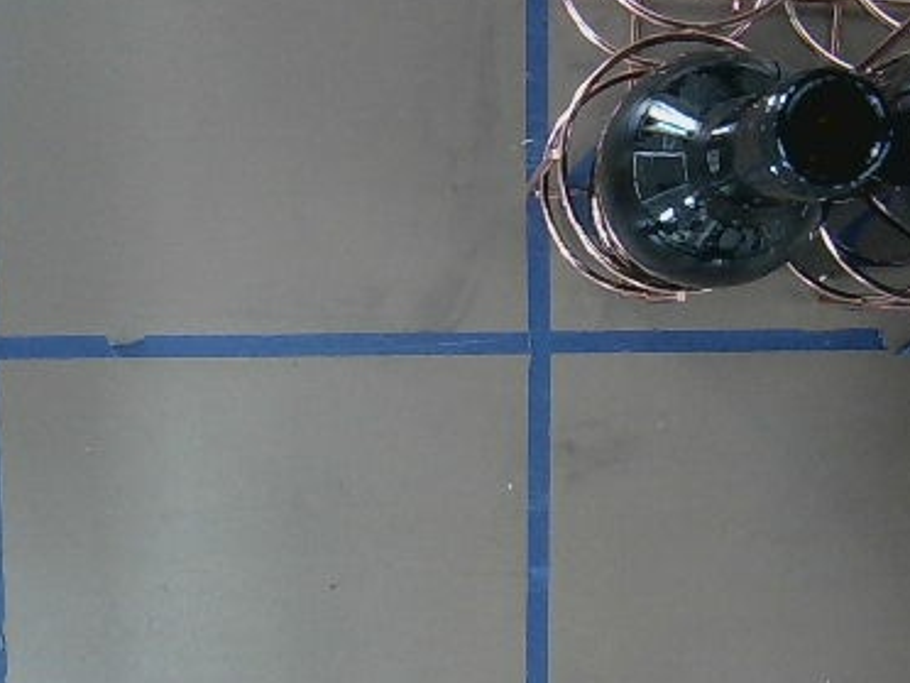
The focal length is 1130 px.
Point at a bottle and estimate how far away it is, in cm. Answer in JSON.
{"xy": [720, 157], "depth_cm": 29.8}
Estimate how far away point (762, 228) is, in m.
0.324
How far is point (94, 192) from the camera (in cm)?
49.2
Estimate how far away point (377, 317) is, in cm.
50.0
